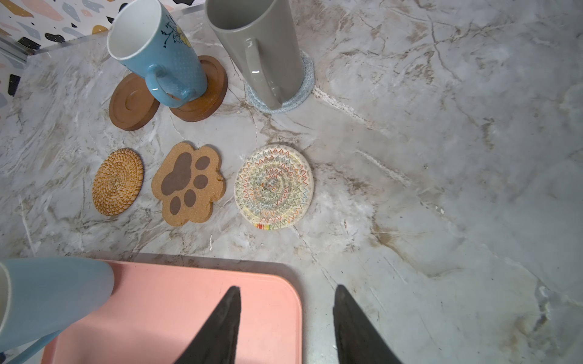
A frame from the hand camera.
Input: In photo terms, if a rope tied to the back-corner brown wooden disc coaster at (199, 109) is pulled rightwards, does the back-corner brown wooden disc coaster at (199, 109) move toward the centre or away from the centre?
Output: toward the centre
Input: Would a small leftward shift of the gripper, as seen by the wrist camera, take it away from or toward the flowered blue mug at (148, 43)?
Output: toward
